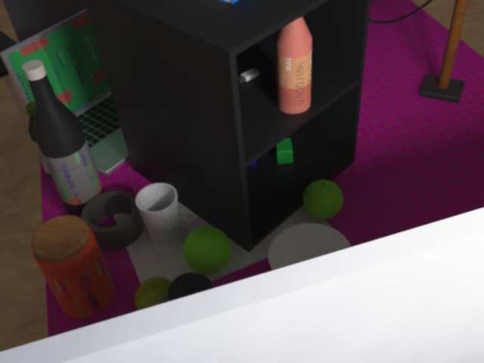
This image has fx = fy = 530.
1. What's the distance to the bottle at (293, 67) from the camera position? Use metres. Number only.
0.777
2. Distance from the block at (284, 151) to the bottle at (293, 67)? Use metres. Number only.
0.252
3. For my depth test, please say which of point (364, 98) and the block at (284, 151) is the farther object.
point (364, 98)
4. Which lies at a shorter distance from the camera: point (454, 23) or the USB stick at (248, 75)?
USB stick at (248, 75)
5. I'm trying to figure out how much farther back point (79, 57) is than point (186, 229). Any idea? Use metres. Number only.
0.226
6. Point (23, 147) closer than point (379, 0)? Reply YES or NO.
NO
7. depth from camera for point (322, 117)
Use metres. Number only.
1.011
